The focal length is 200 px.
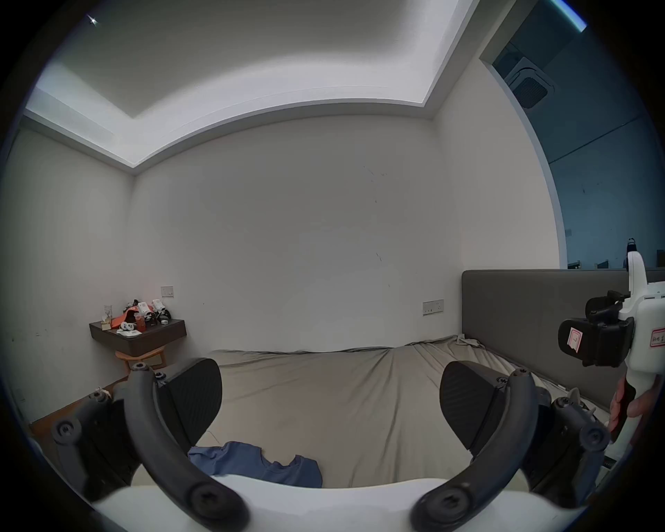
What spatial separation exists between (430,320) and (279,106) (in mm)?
2048

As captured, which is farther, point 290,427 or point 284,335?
point 284,335

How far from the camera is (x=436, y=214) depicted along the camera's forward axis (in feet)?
4.378

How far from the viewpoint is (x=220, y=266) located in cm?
134.2

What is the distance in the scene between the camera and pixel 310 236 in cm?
134.1

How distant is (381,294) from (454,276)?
60.2cm

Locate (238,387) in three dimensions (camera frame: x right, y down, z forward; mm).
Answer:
(-499, 635, 835)

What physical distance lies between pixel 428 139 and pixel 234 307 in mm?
2099

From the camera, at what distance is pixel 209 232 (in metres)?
1.346

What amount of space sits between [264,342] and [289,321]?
26.6 cm

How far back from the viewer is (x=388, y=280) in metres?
1.333

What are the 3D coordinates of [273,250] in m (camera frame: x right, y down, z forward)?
(-0.415, -0.116, 1.341)

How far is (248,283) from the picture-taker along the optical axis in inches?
52.73

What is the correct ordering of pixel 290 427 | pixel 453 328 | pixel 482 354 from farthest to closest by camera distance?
pixel 453 328 > pixel 482 354 > pixel 290 427

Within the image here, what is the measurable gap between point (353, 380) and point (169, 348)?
1717mm

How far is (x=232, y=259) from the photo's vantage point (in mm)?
1342

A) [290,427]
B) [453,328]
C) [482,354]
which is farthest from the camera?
[453,328]

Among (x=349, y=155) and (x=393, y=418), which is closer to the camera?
(x=393, y=418)

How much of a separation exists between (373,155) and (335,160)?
0.299 meters

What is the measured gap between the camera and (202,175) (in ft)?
4.440

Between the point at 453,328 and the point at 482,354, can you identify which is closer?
the point at 482,354

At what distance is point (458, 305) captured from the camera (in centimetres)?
132.1

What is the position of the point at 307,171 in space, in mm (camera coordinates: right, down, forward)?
(-193, -709, 1347)
